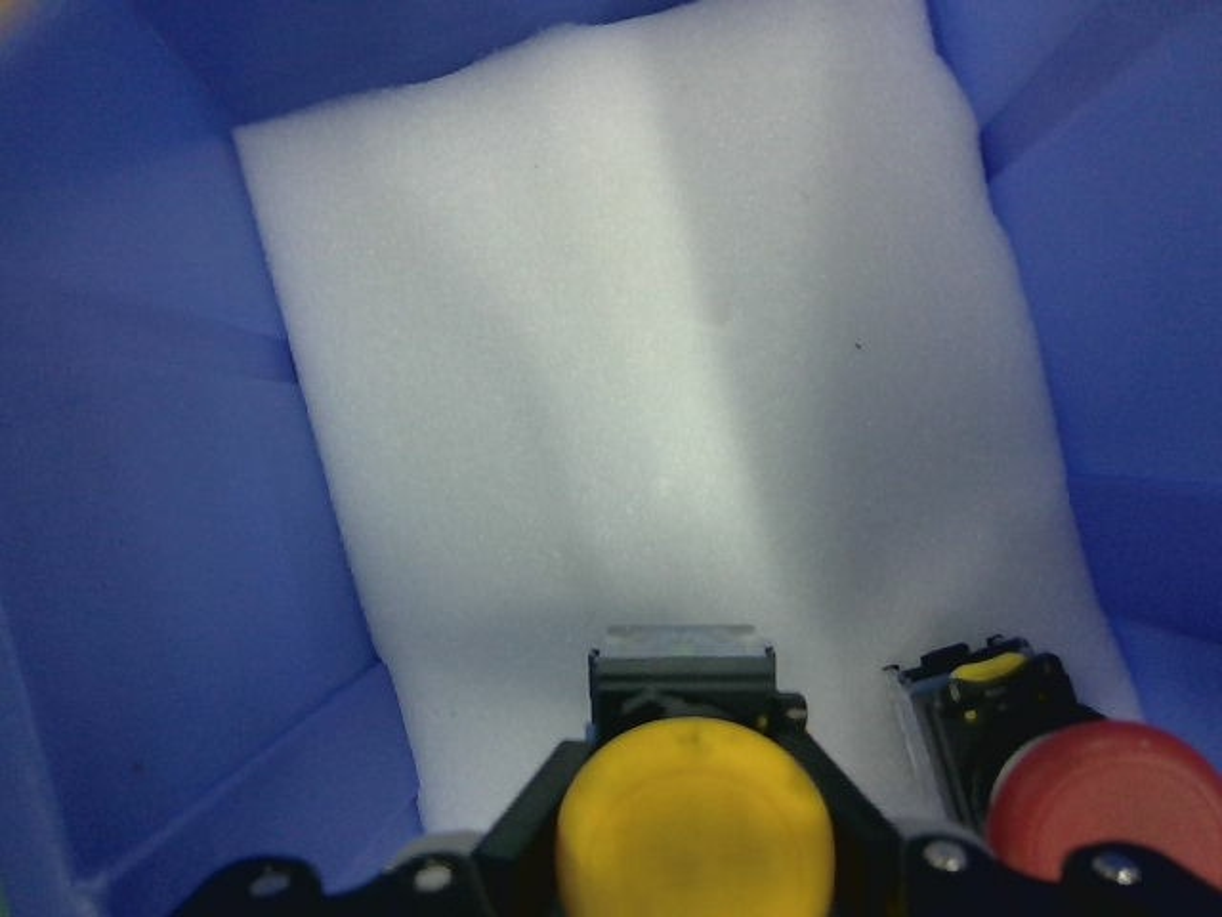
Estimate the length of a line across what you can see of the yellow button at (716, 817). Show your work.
Actual span ≈ 3.6 cm
Edge pixels: (560, 817), (829, 817)
Apparent span = 829 - 560 = 269 px
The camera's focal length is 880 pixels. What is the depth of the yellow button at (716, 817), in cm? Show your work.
Distance from the camera = focal length · actual span / apparent span = 880 · 3.6 / 269 = 11.8 cm
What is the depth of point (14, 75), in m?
0.15
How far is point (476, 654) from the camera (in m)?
0.22
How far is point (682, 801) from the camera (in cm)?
11.9
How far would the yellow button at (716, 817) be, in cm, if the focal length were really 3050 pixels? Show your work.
Distance from the camera = focal length · actual span / apparent span = 3050 · 3.6 / 269 = 40.8 cm
